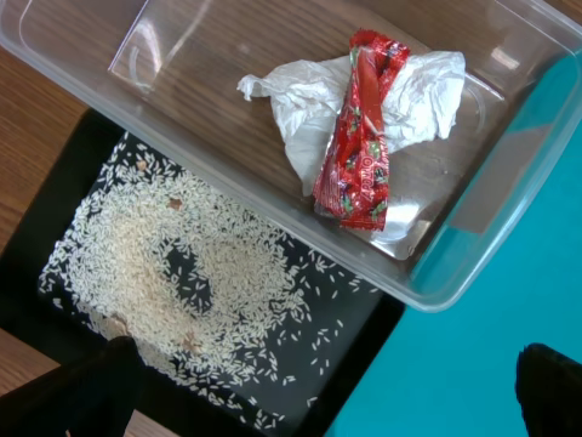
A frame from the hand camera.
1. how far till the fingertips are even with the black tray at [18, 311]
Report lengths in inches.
around 6.8 inches
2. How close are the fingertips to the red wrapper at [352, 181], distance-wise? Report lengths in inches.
around 7.2 inches
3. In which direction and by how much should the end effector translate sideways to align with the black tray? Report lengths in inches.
left: 9.7 inches
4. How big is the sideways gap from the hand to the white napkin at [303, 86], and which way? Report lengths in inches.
left: 0.7 inches
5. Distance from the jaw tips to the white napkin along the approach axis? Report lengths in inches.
around 7.9 inches
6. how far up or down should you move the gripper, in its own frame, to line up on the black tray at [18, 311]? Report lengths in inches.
down: 5.0 inches
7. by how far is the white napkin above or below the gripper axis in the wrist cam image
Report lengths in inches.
up: 1.5 inches
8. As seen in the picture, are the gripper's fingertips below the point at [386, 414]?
no
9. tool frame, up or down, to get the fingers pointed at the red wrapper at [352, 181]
down
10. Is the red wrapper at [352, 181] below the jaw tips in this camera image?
no
